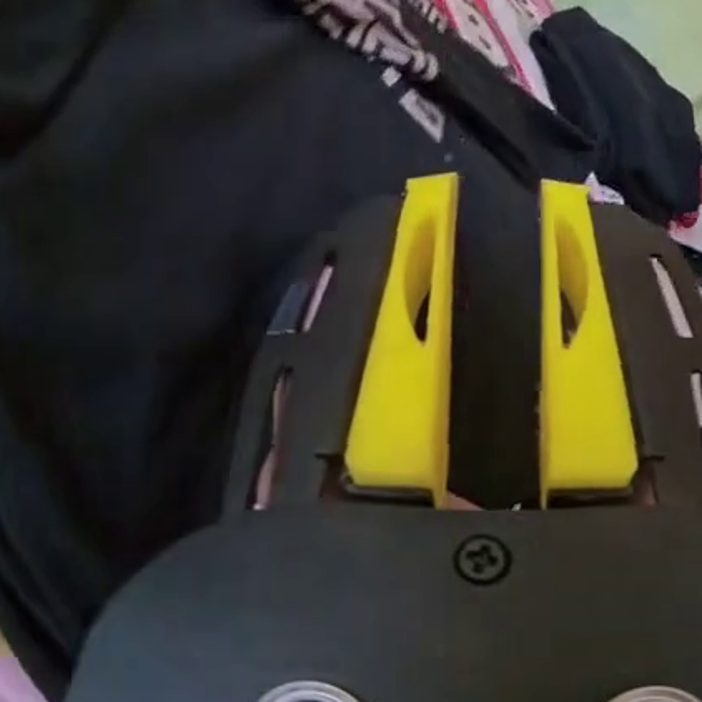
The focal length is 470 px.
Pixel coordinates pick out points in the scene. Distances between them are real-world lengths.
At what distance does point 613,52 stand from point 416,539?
0.890 metres

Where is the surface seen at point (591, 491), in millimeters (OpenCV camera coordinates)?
(33, 23, 64)

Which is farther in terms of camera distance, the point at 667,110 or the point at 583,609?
the point at 667,110

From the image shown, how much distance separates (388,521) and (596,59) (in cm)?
86.2

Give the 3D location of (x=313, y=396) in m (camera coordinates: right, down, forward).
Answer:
(-0.006, 0.008, 0.083)

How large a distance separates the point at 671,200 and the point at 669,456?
2.571 feet

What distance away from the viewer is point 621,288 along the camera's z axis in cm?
8.0

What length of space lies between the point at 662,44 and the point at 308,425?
2572 mm

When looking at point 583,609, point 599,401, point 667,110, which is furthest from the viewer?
point 667,110

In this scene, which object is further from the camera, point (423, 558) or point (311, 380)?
point (311, 380)

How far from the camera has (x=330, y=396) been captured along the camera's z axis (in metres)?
0.082

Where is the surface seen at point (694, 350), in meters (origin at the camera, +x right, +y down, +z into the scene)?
(0.059, 0.004, 0.069)

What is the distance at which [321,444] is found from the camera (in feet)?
0.255

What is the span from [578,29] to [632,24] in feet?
5.586

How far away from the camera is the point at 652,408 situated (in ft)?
0.216

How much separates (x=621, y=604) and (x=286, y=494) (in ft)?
0.158

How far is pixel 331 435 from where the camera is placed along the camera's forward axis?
0.078m

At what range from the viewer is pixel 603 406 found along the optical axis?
69 millimetres

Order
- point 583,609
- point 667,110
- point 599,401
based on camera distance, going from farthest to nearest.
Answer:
point 667,110 > point 599,401 > point 583,609

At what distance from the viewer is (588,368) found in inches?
2.90

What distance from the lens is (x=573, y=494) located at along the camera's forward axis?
2.55 inches

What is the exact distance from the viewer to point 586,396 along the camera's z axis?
7.1 cm
